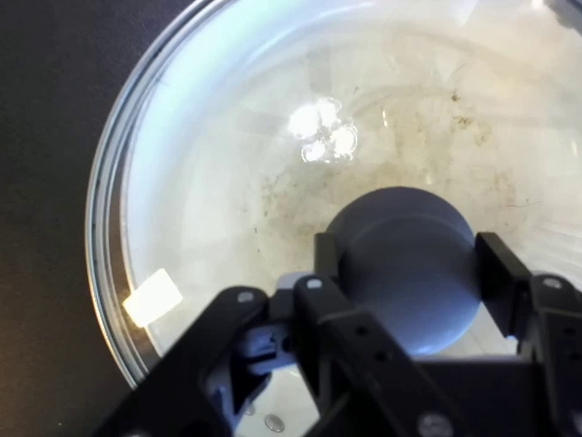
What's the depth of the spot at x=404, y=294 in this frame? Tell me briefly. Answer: The camera is separated from the spot at x=404, y=294 by 16 centimeters.
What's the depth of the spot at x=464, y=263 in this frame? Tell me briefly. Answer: The camera is separated from the spot at x=464, y=263 by 16 centimeters.
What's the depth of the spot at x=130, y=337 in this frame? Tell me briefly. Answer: The camera is separated from the spot at x=130, y=337 by 23 centimeters.
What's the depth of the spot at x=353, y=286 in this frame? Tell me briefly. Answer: The camera is separated from the spot at x=353, y=286 by 16 centimeters.
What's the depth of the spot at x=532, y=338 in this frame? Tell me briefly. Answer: The camera is separated from the spot at x=532, y=338 by 11 centimeters.
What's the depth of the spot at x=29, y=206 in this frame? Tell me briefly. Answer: The camera is separated from the spot at x=29, y=206 by 29 centimeters.
